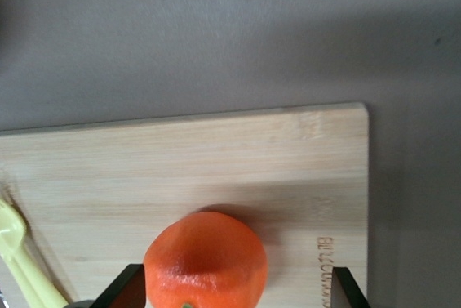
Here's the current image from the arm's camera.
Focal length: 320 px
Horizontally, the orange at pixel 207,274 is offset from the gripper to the left.
